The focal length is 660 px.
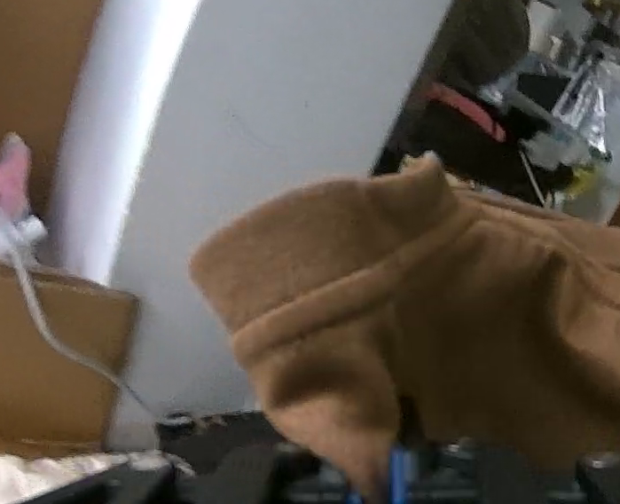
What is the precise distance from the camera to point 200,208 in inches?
22.64

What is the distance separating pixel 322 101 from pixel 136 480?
19.86 inches

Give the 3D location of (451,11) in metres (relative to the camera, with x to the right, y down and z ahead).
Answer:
(0.128, -0.225, 0.578)

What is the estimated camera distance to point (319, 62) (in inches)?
21.33

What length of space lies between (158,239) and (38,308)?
0.123 m

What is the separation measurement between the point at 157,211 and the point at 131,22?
8.07 inches

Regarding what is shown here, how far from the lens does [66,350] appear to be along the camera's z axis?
0.557 metres

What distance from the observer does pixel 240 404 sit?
0.722m

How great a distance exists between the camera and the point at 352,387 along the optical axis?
0.396ft

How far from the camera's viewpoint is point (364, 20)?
534mm

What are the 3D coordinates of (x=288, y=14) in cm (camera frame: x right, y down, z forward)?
(-1.9, -18.9, 50.6)

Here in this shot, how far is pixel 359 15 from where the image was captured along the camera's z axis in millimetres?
530

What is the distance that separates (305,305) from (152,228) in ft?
1.526

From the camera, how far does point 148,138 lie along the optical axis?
1.717ft

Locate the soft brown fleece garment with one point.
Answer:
[515, 333]
